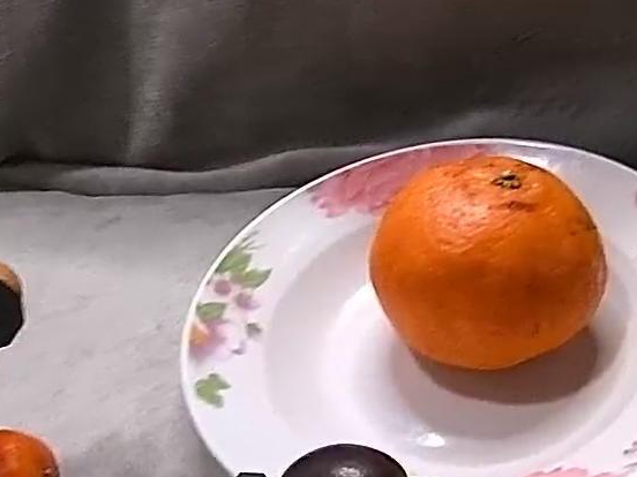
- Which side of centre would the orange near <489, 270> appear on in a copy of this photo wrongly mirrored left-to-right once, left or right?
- left
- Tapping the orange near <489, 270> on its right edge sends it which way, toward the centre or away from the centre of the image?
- toward the centre
